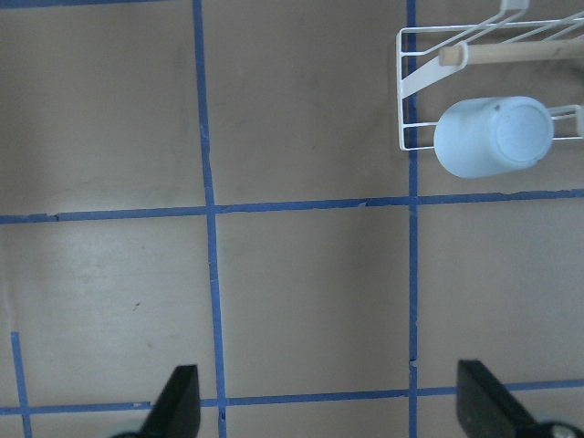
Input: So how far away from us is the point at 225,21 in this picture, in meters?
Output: approximately 0.471 m
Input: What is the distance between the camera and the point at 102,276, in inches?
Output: approximately 19.9 in
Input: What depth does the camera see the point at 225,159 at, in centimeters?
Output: approximately 48.9 cm
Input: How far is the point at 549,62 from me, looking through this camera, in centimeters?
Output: approximately 47.9 cm
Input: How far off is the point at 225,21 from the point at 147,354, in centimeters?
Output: approximately 40.1 cm
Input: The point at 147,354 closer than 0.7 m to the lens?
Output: yep
